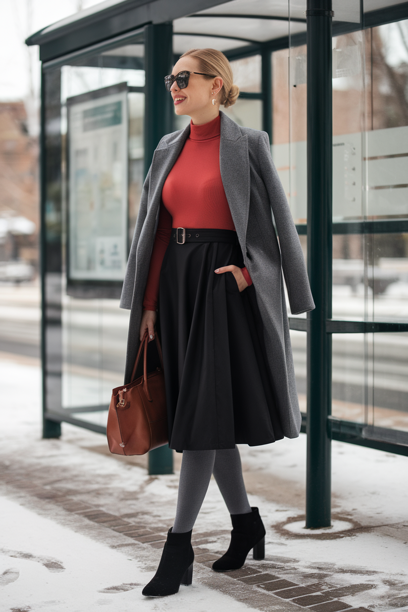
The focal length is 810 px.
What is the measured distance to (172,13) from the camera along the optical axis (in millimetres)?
4762

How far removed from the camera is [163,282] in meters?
3.12

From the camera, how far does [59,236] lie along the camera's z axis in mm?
6195

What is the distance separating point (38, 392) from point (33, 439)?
95.2 inches

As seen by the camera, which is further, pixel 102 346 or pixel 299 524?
pixel 102 346

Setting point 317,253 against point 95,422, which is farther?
point 95,422

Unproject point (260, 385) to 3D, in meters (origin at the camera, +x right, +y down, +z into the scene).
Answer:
(0.21, 0.30, 3.00)

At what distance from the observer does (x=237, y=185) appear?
3.04 metres

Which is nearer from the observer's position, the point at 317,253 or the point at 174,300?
the point at 174,300

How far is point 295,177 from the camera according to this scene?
4359 millimetres

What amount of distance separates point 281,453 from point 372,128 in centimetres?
262

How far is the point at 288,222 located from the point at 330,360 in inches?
39.7

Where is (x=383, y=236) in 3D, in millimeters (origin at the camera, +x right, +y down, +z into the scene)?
(889, -342, 4008)

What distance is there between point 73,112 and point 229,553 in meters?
3.85

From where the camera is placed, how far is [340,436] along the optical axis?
3928 millimetres

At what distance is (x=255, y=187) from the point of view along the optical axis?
311cm

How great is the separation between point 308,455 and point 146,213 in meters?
1.45

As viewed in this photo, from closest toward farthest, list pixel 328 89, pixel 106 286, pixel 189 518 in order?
pixel 189 518 → pixel 328 89 → pixel 106 286

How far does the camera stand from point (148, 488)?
4637 mm

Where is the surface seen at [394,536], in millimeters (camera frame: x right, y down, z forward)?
(880, 1063, 3730)

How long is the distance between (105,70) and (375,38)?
2195mm

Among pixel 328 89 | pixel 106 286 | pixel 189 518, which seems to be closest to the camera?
pixel 189 518

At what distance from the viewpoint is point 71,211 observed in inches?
239
